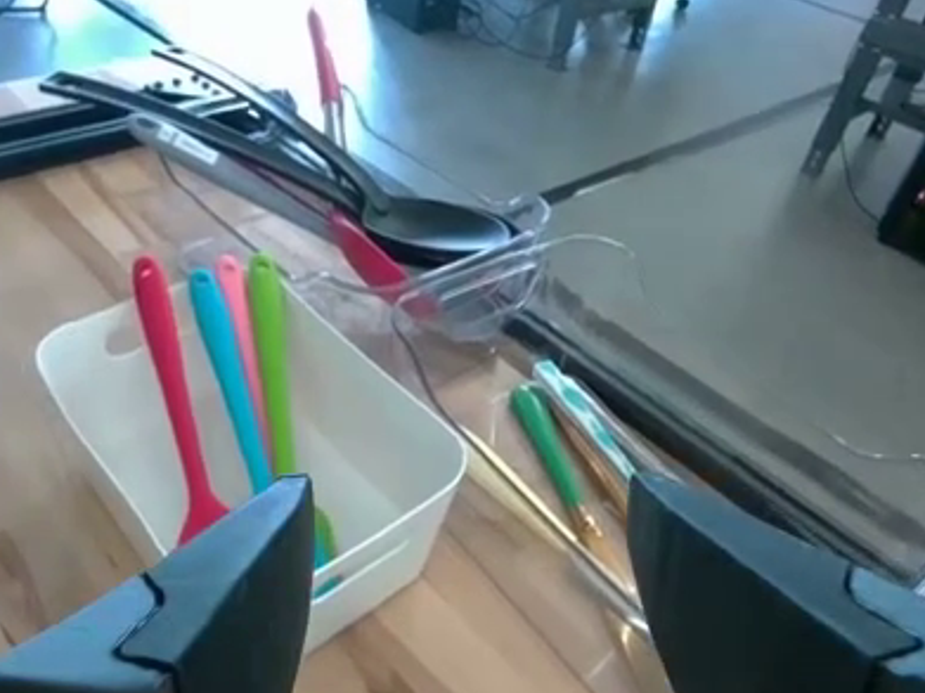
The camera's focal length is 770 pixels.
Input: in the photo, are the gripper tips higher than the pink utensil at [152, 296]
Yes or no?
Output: no
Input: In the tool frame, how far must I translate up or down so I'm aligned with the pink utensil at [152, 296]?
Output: down 4.5 centimeters
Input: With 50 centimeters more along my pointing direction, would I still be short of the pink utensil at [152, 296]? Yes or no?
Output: no
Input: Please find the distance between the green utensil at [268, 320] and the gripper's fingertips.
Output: approximately 33.0 centimeters
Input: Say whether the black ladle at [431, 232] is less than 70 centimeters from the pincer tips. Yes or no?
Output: yes
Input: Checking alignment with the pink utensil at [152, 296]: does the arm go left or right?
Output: left
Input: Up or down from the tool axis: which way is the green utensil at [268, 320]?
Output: down
